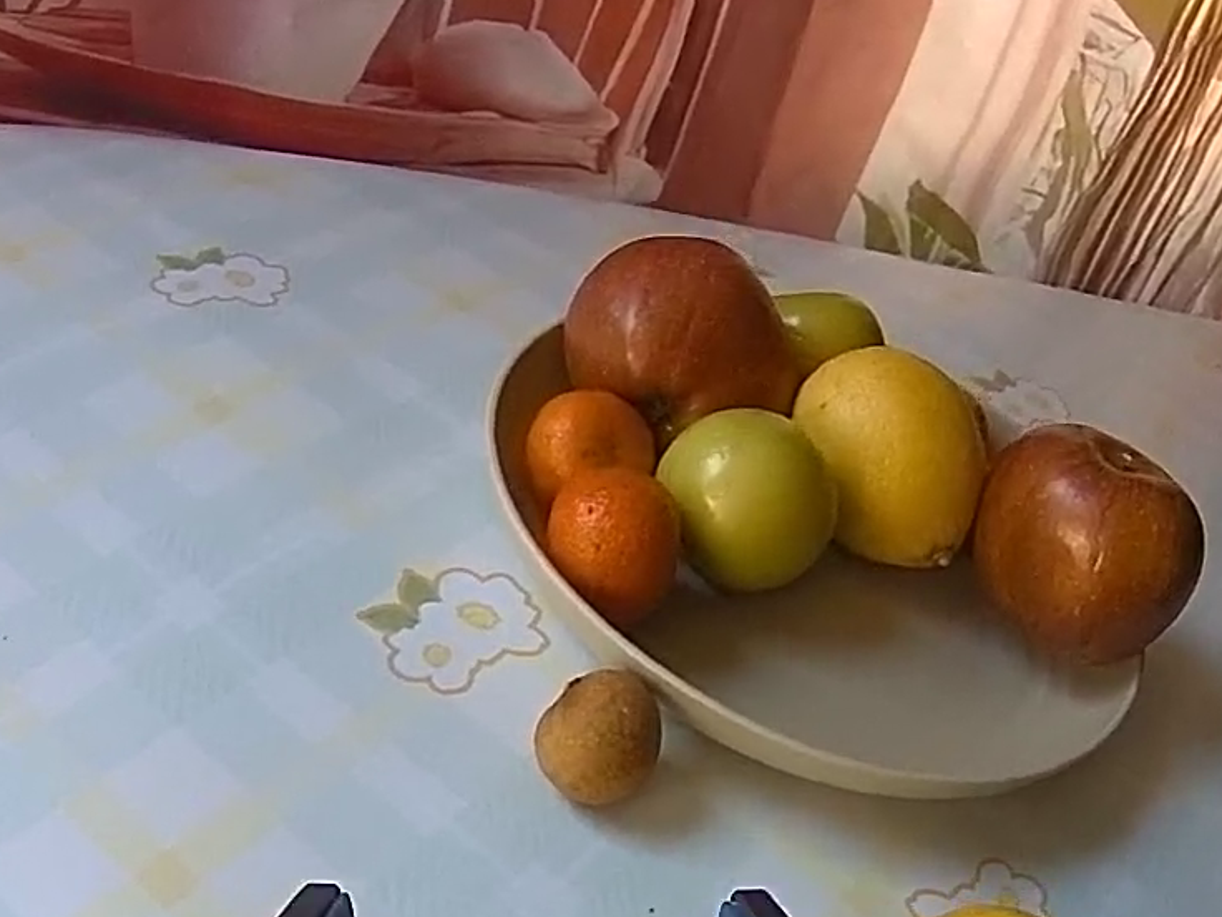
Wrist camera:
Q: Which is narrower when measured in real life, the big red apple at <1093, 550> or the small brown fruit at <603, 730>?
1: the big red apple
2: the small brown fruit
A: 2: the small brown fruit
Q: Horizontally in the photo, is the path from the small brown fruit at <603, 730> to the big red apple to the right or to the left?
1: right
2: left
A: 1: right
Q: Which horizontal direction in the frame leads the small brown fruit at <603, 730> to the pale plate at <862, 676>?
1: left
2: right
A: 2: right
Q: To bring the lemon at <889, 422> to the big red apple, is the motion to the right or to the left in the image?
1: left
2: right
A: 2: right
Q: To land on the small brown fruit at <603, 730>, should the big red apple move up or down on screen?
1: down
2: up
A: 1: down
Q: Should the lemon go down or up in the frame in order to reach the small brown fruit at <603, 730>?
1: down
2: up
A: 1: down
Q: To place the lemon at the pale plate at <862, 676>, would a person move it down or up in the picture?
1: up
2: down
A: 2: down
